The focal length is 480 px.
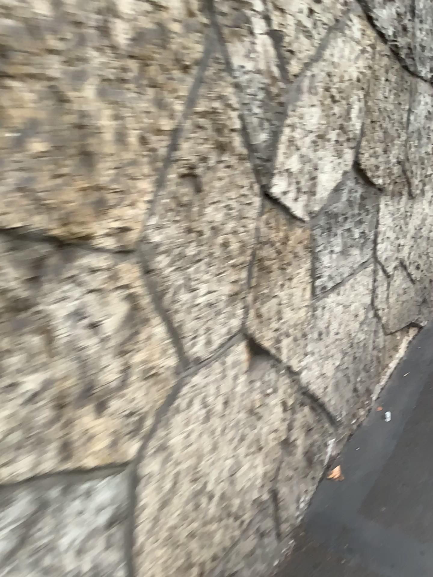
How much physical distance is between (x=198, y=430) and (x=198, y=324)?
229 mm

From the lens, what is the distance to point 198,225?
2.86 ft

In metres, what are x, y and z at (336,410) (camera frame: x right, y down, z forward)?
(0.42, 0.44, 1.66)

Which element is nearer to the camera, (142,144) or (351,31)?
(142,144)

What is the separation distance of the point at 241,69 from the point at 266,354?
64 cm

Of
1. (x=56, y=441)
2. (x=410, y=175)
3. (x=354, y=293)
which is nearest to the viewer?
(x=56, y=441)

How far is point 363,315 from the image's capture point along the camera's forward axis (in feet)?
5.58

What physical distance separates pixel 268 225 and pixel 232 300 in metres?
0.20

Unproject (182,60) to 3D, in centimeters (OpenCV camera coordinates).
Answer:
(-5, -36, 77)

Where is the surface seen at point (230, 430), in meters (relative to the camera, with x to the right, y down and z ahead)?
(0.03, 0.34, 1.08)

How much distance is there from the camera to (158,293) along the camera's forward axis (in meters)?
0.82

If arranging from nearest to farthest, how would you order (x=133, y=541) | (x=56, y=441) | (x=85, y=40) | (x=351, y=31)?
(x=85, y=40) → (x=56, y=441) → (x=133, y=541) → (x=351, y=31)

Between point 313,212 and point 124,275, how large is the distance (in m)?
0.67

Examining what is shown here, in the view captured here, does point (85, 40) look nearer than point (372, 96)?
Yes

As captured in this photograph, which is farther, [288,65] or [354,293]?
[354,293]

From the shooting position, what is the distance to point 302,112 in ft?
3.65

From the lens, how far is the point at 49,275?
635mm

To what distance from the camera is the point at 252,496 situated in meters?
1.22

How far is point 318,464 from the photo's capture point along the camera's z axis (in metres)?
1.60

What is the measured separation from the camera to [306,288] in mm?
1296

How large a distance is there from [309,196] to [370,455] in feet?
3.33

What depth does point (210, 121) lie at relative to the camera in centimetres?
85

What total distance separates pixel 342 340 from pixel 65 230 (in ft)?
3.83
